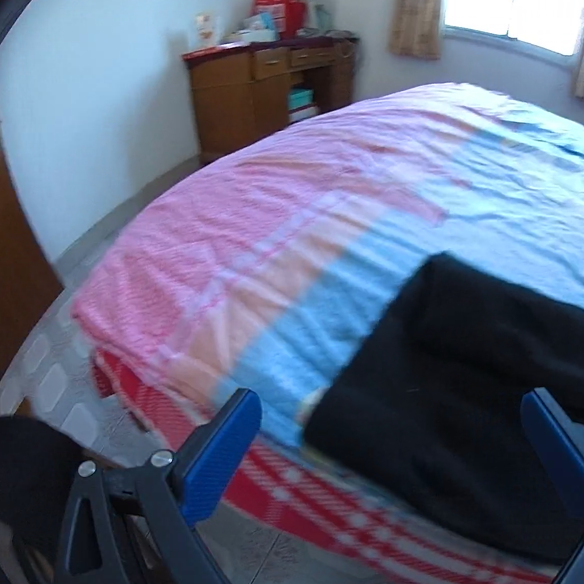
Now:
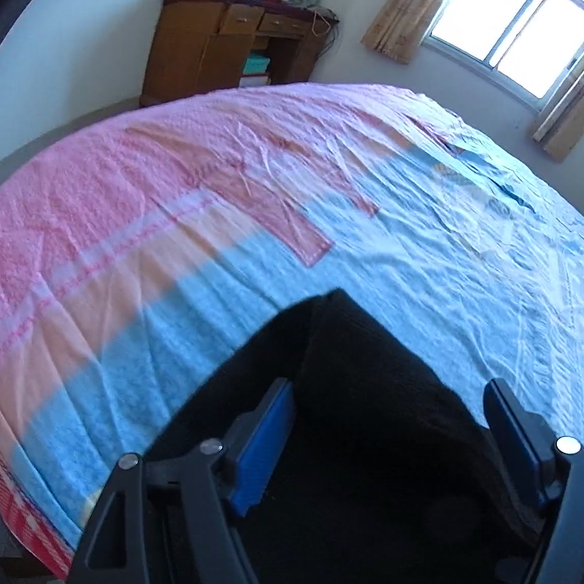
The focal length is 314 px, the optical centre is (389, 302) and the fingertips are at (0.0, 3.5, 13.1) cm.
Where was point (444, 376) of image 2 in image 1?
[554, 288]
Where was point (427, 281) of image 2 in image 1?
[524, 227]
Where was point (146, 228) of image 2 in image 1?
[305, 220]
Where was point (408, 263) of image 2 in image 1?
[506, 216]
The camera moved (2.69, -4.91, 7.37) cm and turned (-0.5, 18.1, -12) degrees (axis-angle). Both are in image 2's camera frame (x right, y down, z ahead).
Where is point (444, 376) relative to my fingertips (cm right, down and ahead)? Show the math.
Match in image 1: (554, 288)
Lens distortion: large, but it mostly cancels out here
With the camera's turn undone = (554, 288) rotated by (0.5, -18.1, 12) degrees = (443, 308)
Parallax in y = 308 - 376 = -68 px
Pixels from centre = 308 - 302 = 6 px
Depth = (focal length * move down - pixels from centre * move ahead) / parallax = (314 * (-4.91) - 6 * 7.37) / (-68) = (-1541.74 - 44.22) / (-68) = -1585.96 / (-68) = 23.3 cm
Right of the camera = (x - centre x) * depth / focal length = (444 - 389) * 23.3 / 314 = 4.1 cm
Down from the camera = (y - centre y) * depth / focal length = (376 - 302) * 23.3 / 314 = 5.5 cm
From the fingertips = (right, down, depth) - fingertips = (4.1, 5.5, 23.3) - (0.0, 3.5, 13.1) = (4.1, 2.0, 10.2) cm
Is that point where the fingertips would close? no
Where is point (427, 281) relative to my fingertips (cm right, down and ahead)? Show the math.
Match in image 1: (524, 227)
Lens distortion: too large to triangulate
Estimated depth ~ 30.0 cm
Right of the camera = (x - centre x) * depth / focal length = (427 - 389) * 30.0 / 314 = 3.6 cm
Down from the camera = (y - centre y) * depth / focal length = (281 - 302) * 30.0 / 314 = -2.0 cm
From the fingertips = (right, down, depth) - fingertips = (3.6, -2.0, 30.0) - (0.0, 3.5, 13.1) = (3.6, -5.5, 16.9) cm
Is that point where the fingertips would close? no
